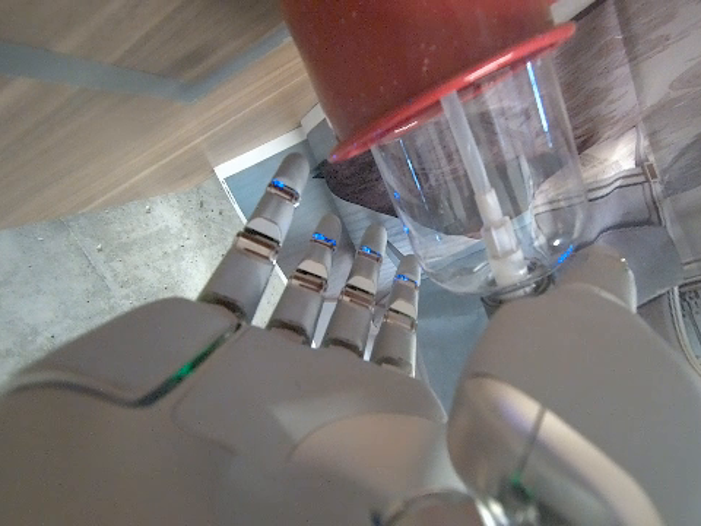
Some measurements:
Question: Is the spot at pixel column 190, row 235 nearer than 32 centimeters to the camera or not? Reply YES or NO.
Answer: NO

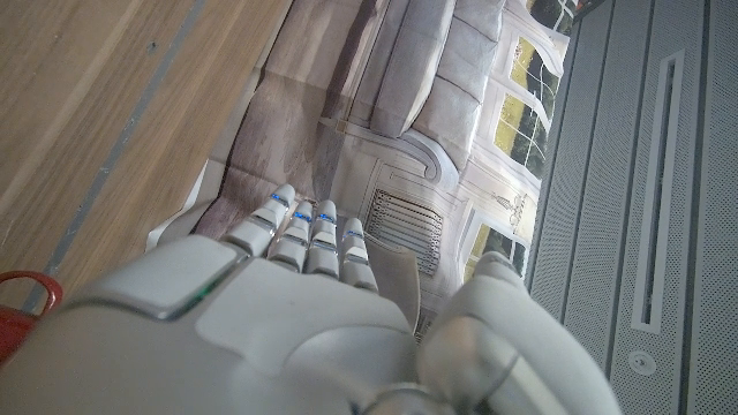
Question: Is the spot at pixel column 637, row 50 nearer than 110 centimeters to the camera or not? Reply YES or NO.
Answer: NO

